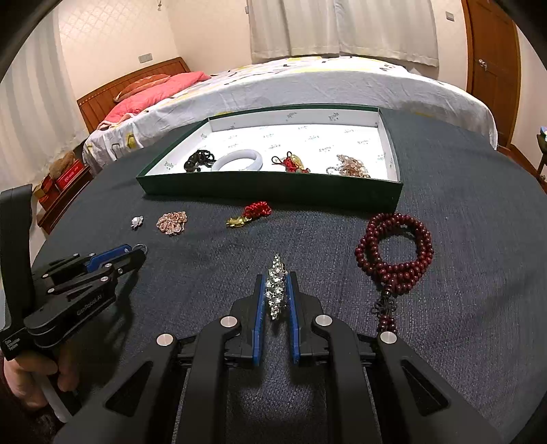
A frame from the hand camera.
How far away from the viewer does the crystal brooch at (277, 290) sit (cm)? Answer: 12.1
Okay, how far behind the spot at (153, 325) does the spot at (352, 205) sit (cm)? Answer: 3.8
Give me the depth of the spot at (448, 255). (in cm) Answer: 12.5
